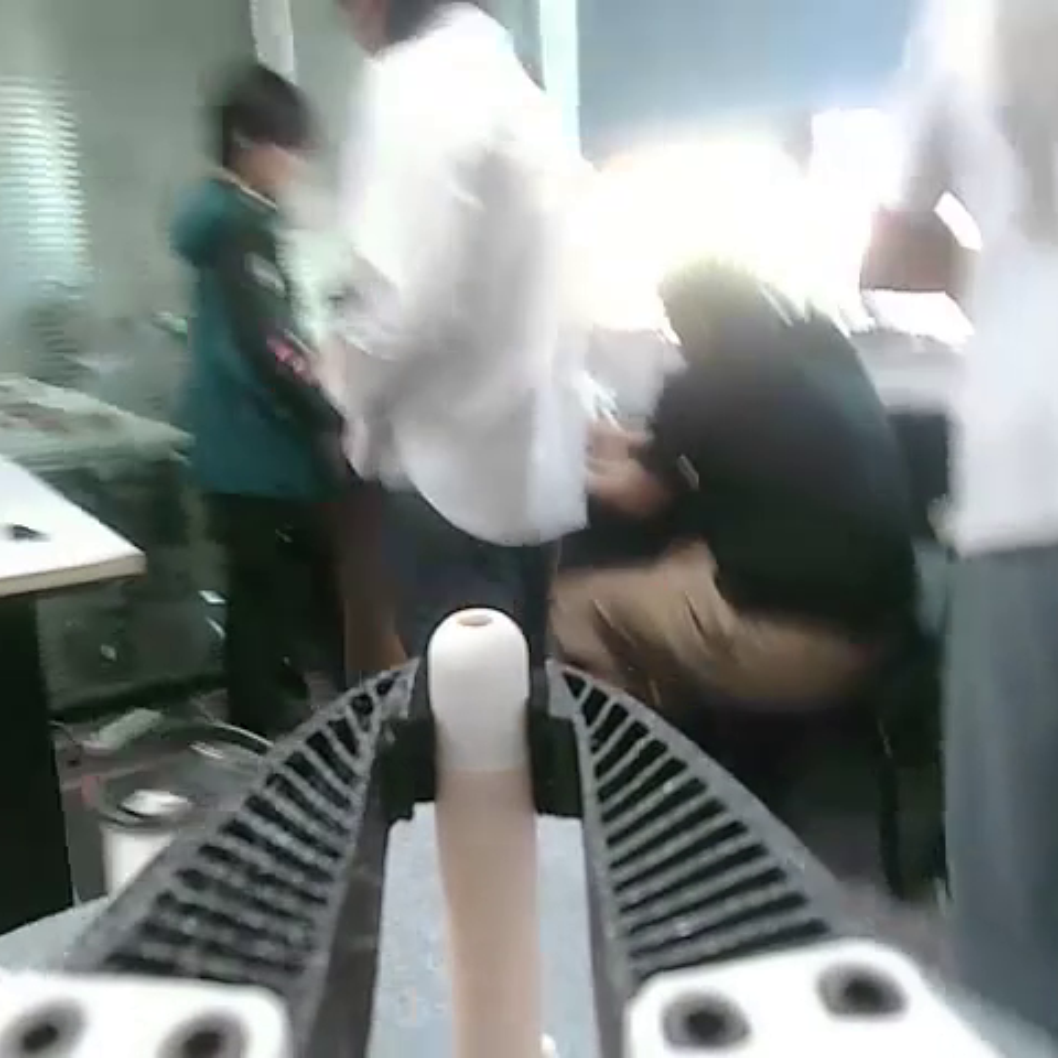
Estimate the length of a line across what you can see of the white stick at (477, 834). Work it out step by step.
Real span ≈ 1.3 cm
Opposite edges: (438, 836), (535, 832)
Span in the image = sqrt((535 - 438)^2 + (836 - 832)^2) = 97 px
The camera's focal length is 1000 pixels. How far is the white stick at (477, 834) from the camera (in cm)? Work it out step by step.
Distance = focal length * real span / span in the image = 1000 * 1.3 / 97 = 13.4 cm
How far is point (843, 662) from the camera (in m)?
1.47
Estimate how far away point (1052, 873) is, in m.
0.77
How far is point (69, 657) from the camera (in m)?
2.15
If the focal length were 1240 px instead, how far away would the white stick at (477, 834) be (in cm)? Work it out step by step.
Distance = focal length * real span / span in the image = 1240 * 1.3 / 97 = 16.6 cm
